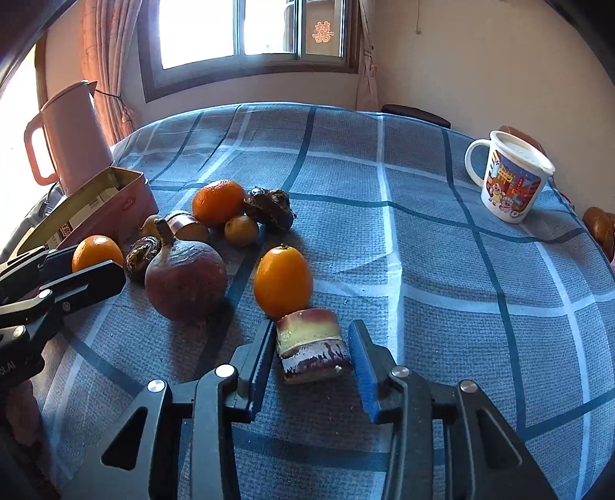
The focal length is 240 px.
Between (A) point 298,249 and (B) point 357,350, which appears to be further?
(A) point 298,249

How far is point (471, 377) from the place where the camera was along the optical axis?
109mm

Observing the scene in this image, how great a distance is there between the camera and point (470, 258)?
0.177 metres

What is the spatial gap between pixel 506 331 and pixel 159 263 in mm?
237

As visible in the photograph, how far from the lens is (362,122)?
294 mm

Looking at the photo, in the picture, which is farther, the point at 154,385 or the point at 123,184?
the point at 123,184

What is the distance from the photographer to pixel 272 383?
11.3 centimetres

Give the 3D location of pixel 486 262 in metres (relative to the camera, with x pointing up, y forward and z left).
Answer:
(0.002, 0.175, -0.164)

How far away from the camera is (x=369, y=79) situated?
162.7 cm

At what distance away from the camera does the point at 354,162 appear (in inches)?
11.25

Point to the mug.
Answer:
(507, 181)

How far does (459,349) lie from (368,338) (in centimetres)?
7.7

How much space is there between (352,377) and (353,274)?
72mm

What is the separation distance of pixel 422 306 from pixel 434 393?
3.27 inches

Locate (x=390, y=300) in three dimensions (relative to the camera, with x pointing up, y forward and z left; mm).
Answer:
(-22, 142, -51)

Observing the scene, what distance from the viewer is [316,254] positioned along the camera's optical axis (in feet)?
0.578

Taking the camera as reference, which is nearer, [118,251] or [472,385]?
[472,385]

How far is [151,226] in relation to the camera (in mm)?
169
